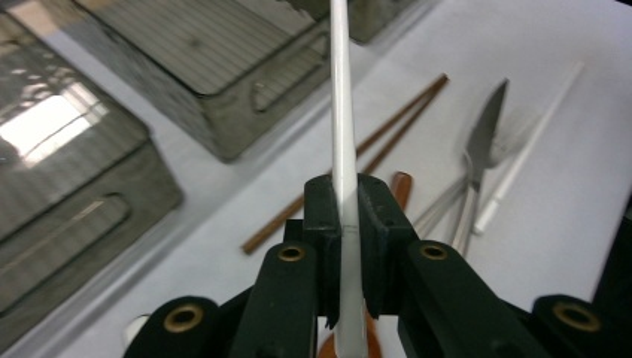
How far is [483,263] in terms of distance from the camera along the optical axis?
229 millimetres

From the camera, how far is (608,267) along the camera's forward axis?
0.235 m

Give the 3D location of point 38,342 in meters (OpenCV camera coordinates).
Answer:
(-0.163, 0.096, 0.189)

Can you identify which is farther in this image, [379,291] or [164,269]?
[164,269]

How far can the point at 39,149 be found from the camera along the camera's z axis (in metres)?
0.250

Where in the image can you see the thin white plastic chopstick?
(345, 149)

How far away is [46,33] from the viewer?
31.4 cm

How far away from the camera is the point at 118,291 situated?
0.674 feet

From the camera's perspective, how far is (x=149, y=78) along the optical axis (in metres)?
0.230

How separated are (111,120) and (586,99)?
440 millimetres

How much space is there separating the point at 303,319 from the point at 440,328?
0.023m

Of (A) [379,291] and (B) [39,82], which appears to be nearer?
(A) [379,291]

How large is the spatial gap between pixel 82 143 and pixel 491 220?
1.065 ft

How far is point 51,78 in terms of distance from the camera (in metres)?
0.285

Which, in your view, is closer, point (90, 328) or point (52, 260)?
point (52, 260)

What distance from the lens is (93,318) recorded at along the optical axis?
0.646 ft

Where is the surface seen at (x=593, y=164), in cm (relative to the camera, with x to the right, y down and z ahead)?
(24.0, -1.3, 27.7)
